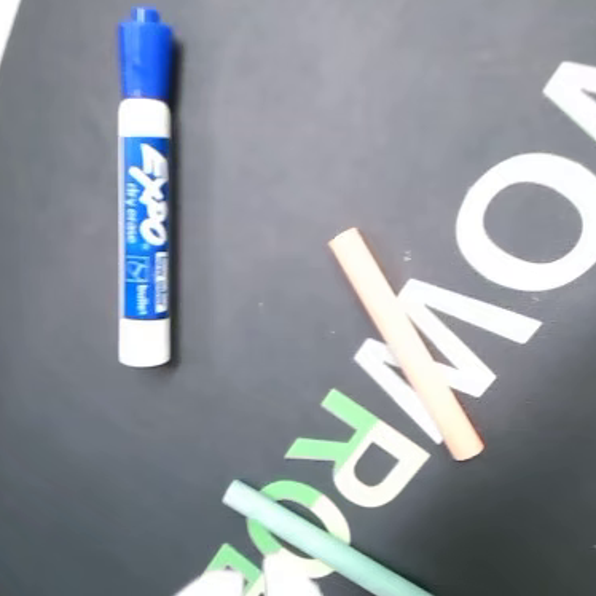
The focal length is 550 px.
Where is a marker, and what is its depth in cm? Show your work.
Position in the image: (145, 37)
Opposite edges: (145, 7), (145, 365)
Apparent span = 365 - 7 = 358 px
Physical span ~ 12.0 cm
Depth = focal length * physical span / apparent span = 550 * 12.0 / 358 = 18.4 cm
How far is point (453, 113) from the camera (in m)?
0.165
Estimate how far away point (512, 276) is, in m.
0.168
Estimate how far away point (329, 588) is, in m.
0.213
